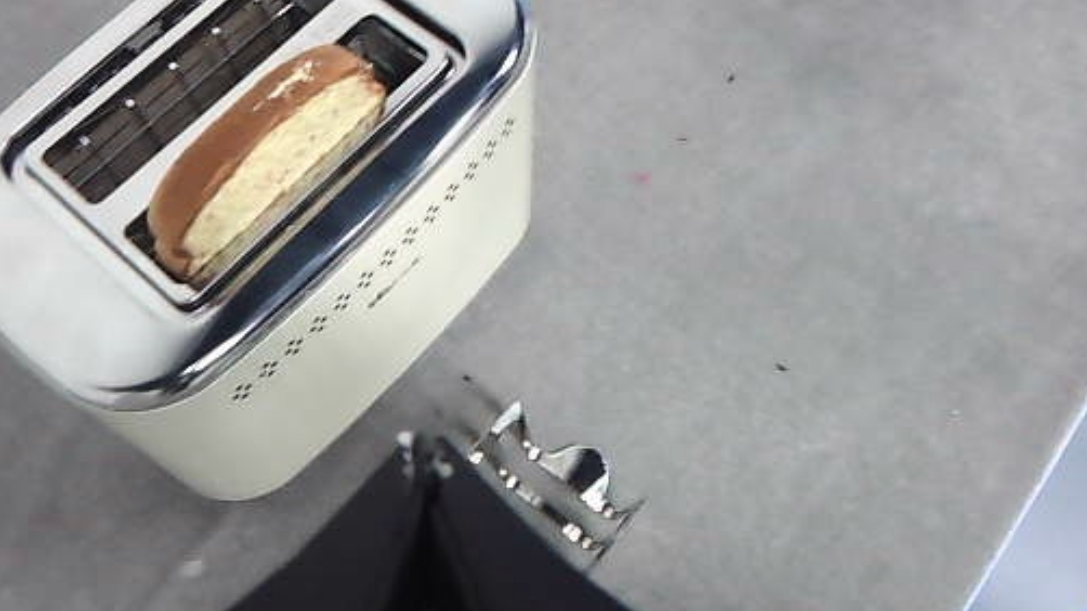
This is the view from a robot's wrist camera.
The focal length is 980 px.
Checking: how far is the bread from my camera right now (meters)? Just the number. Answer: 0.350
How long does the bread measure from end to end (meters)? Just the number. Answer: 0.104
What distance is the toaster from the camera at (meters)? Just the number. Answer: 0.377
